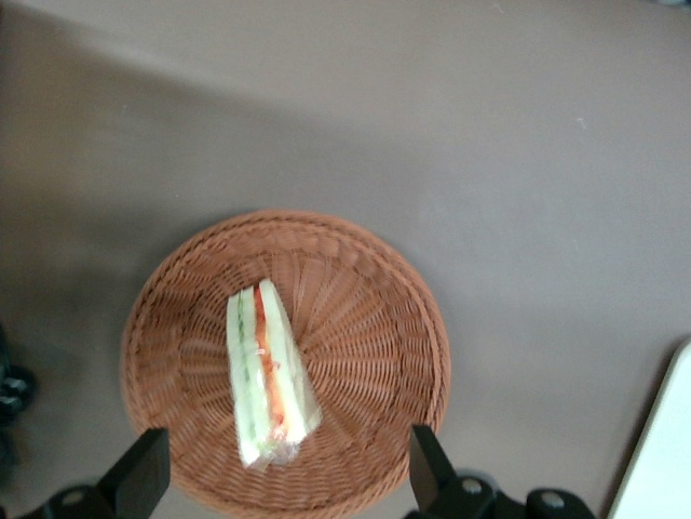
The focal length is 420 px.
Taking the sandwich @ <268, 373> as the reference, the surface at <598, 430> is farther away by 4.6 in.
The camera is separated from the surface at <256, 181> by 16.0 in.
The surface at <653, 443> has a depth from the camera of 17.6 in.
